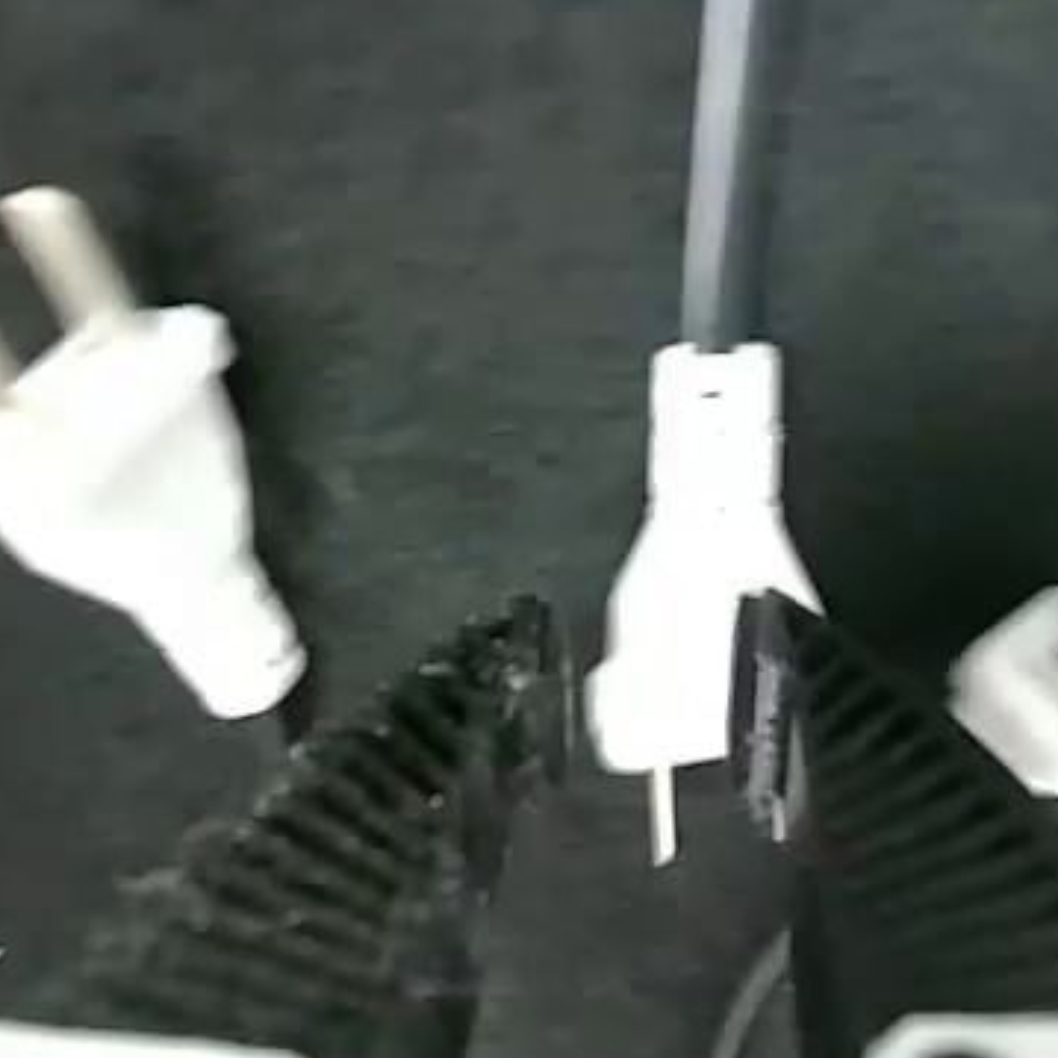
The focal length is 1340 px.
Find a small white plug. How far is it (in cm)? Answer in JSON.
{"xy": [98, 461], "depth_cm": 11.1}
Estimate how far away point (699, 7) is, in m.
0.101
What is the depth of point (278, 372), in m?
0.117
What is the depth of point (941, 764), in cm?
10.2
